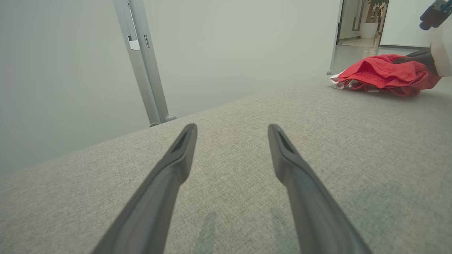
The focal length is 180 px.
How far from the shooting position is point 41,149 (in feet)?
1.482

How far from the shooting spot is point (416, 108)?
0.265 m

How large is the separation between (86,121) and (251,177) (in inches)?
20.72

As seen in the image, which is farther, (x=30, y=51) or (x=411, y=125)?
(x=30, y=51)

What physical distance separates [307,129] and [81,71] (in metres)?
0.538

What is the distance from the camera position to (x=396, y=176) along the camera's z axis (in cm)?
15.1

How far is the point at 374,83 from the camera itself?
1.034 feet

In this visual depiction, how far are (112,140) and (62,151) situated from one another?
0.364 meters

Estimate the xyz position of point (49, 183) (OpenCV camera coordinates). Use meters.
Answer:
(-0.183, 0.059, 0.180)

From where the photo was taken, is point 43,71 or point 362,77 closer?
point 362,77

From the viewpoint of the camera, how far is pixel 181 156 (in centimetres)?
8.1

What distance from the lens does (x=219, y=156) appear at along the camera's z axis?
0.193 meters

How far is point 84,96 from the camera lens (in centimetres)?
46.5

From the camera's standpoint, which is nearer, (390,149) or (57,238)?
(57,238)

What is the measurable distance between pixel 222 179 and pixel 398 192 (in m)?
0.143

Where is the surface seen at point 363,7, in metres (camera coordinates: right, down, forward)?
(2.822, -2.452, 3.421)

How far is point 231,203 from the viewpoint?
14.1cm

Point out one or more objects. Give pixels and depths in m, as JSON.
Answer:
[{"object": "red garment", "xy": [377, 73], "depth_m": 0.318}, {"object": "grey metal post", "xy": [143, 59], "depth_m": 0.517}]
